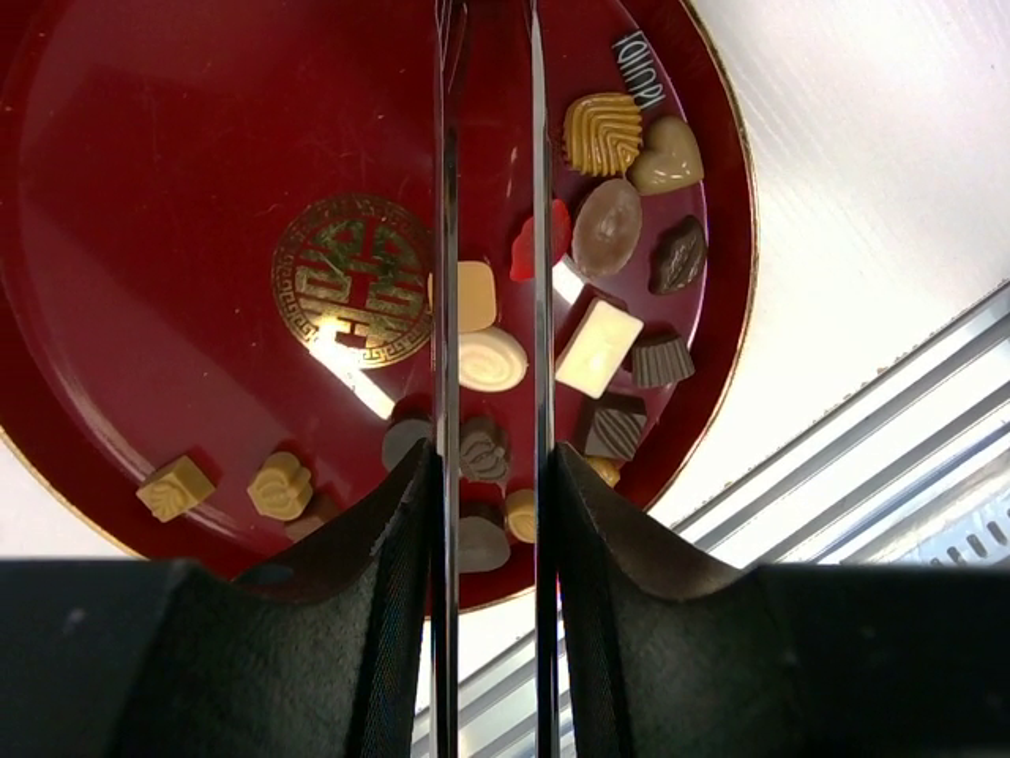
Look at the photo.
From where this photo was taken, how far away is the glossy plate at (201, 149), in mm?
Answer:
Looks like 228 mm.
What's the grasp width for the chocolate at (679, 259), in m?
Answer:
Somewhere near 0.019 m.
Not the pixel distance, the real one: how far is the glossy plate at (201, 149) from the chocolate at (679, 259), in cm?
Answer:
Somewhere around 18.5 cm.
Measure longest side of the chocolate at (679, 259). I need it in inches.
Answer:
About 1.2 in, I think.
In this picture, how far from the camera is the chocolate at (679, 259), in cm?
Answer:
It's roughly 23.9 cm from the lens.
